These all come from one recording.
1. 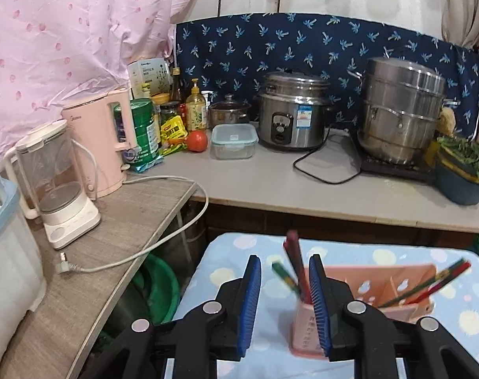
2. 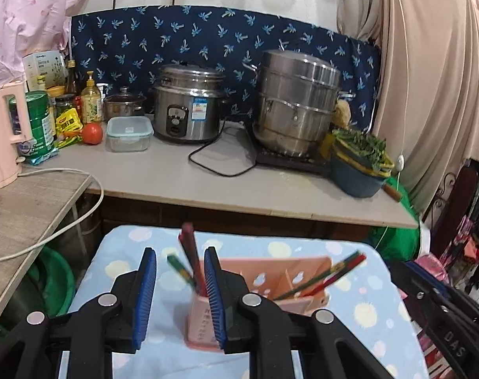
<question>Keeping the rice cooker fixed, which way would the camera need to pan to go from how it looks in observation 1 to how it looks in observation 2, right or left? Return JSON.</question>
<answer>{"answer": "right"}</answer>
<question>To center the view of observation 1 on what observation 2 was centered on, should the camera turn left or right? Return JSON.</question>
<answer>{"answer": "right"}</answer>
